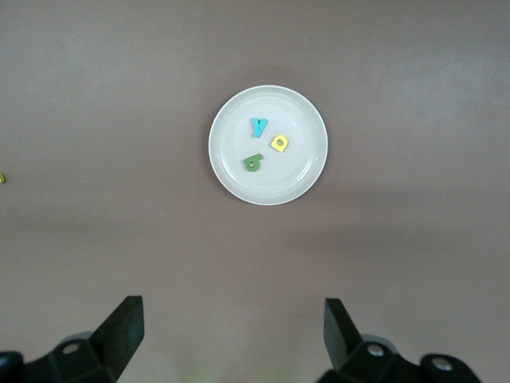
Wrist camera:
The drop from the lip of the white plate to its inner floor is 18 mm.
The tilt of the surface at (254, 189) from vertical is 69°.
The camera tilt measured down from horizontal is 77°.
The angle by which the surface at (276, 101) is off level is 19°.
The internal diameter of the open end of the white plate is 188 mm.
